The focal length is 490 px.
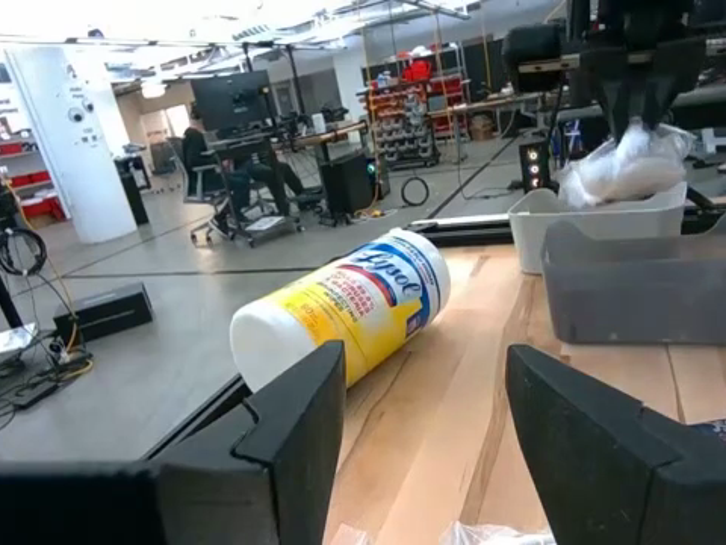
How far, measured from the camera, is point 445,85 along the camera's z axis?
4.773 meters

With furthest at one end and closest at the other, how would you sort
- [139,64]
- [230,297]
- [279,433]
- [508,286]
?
[139,64]
[230,297]
[508,286]
[279,433]

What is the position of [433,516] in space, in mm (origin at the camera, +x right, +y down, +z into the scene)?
(48, 167, 330)

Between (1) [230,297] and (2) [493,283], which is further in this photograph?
(1) [230,297]

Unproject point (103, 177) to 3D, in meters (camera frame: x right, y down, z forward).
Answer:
(-2.477, -0.903, 4.770)

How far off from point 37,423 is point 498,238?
2.387 meters

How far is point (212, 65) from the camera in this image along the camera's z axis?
5212 mm

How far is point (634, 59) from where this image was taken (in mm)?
323

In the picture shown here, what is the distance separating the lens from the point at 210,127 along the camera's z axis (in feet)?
12.817

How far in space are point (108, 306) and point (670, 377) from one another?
3413mm

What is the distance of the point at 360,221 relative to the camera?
4.196m

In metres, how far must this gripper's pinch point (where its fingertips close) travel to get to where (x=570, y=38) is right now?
0.342

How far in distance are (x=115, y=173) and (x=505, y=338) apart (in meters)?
5.128

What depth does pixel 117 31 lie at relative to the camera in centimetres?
484.4

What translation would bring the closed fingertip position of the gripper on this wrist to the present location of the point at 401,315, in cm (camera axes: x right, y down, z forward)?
(2.2, 2.0, 35.4)

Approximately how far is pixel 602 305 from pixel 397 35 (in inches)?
198.64

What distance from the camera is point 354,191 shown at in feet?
14.479

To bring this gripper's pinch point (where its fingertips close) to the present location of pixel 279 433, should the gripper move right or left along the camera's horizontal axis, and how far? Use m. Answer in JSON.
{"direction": "left", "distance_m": 0.026}

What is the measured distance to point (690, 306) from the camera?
0.415m

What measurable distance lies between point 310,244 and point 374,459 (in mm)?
3567

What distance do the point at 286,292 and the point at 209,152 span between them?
386.4cm

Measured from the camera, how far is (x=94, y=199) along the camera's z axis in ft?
15.623

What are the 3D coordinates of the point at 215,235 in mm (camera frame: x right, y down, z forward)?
(-1424, -357, 4807)

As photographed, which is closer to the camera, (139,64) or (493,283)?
(493,283)

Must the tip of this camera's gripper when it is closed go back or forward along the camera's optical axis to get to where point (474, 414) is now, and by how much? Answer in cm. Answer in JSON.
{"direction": "forward", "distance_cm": 29.7}

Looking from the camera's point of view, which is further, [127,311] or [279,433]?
[127,311]

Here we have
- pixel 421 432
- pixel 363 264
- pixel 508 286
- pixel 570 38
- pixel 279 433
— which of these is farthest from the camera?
pixel 508 286
